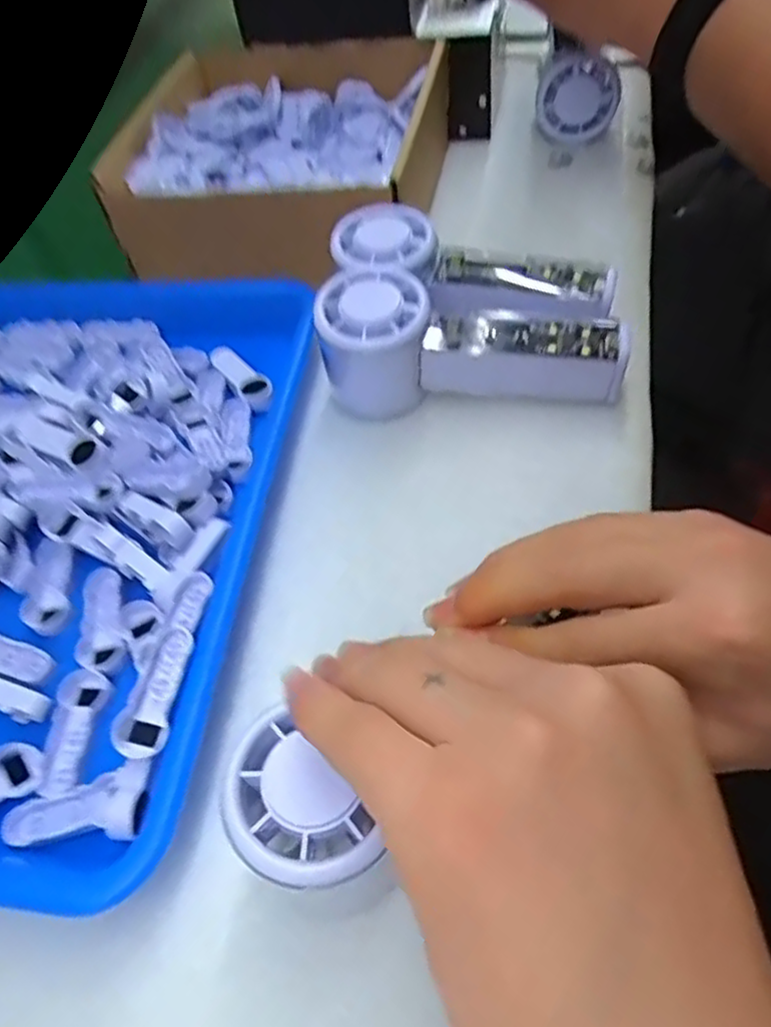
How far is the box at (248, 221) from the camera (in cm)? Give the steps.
Opposite edges: (96, 162), (444, 162)
Actual size ~ 24.1 cm
Size in the image = 444 - 96 = 348 px
Focal length ~ 700 px
Distance from the camera = focal length * actual size / size in the image = 700 * 24.1 / 348 = 48.5 cm
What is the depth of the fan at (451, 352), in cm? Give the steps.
Opposite edges: (319, 344), (628, 344)
Actual size ~ 16.0 cm
Size in the image = 628 - 319 = 309 px
Distance from the camera = focal length * actual size / size in the image = 700 * 16.0 / 309 = 36.2 cm
